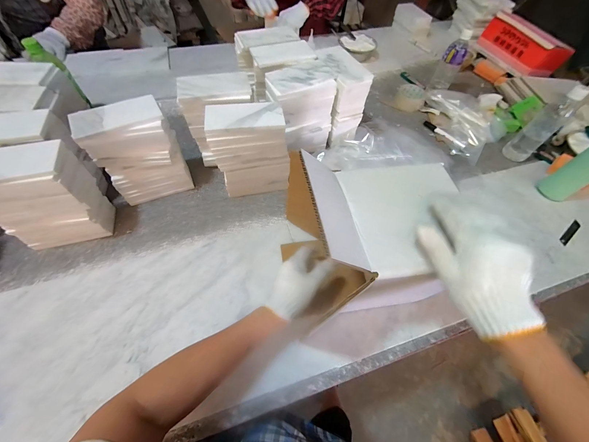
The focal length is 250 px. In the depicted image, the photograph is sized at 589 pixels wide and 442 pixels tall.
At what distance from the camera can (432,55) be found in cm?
107.0

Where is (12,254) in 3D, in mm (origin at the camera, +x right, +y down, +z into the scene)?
(-589, 70, 519)

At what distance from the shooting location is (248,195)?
632 millimetres

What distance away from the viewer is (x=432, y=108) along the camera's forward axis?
849mm

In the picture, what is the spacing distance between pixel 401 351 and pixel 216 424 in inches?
13.39

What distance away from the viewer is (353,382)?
3.443 feet

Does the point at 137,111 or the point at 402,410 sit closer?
the point at 137,111

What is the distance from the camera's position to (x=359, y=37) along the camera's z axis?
1024 mm

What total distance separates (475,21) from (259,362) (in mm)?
1522

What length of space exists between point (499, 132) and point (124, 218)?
1.101 m

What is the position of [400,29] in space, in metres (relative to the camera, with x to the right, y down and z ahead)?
(0.506, -0.920, 1.193)

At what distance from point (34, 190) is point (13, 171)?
0.047m

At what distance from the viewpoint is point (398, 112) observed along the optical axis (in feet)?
2.802

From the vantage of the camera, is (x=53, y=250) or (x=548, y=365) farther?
(x=548, y=365)

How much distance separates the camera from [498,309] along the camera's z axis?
9.43 inches

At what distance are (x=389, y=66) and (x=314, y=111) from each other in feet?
2.169

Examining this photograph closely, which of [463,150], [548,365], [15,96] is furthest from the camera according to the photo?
[548,365]

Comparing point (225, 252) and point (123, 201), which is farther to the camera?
point (123, 201)

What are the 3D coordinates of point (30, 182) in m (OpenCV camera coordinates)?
(-0.410, -0.060, 0.385)

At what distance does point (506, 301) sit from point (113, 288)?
60.5cm

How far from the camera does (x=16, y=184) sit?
1.252ft

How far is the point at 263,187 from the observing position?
626 millimetres

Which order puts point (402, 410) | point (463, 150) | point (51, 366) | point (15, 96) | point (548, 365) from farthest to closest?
point (548, 365), point (402, 410), point (463, 150), point (15, 96), point (51, 366)
